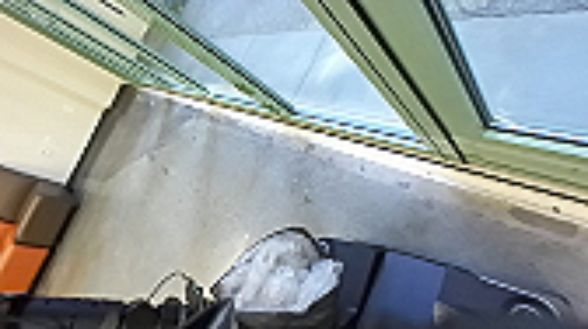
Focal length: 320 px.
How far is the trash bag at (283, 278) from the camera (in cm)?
75.4
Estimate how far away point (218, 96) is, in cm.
222.0
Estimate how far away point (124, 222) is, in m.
2.535
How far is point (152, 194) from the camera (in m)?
2.447
